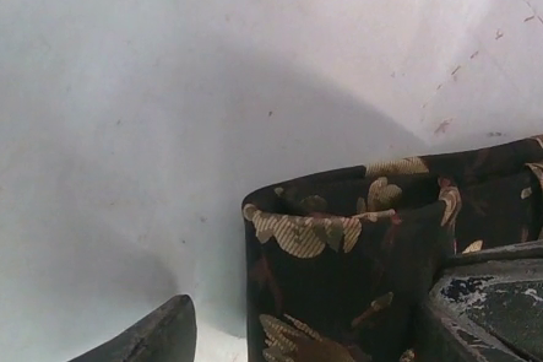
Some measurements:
Camera distance of the fabric seen at (356, 230)? (Unit: cm) Number only.
12.5
Determine if the fabric seen at (356, 230) is positioned left of the end effector. Return a boolean.
false
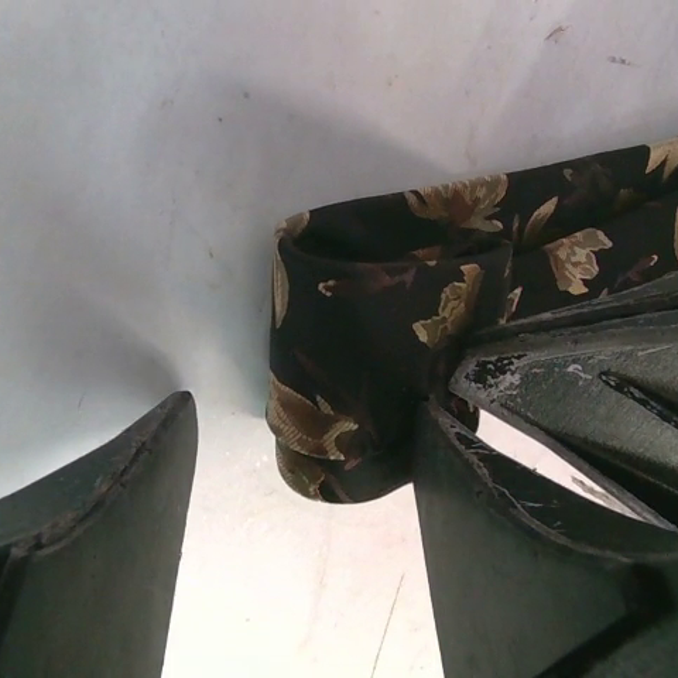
Camera distance of the fabric seen at (658, 201)? (Unit: cm) Number only.
20.5
Determine if the fabric seen at (658, 201) is positioned left of the end effector. Return a boolean.
false
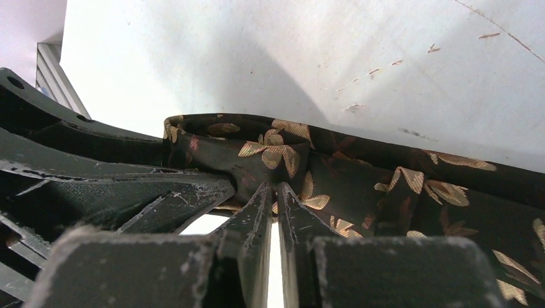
Camera distance of the fabric seen at (383, 189)? (Unit: cm) Number only.
13.0
Determine if the fabric seen at (383, 189) is positioned left of the end effector. Return a boolean.
false
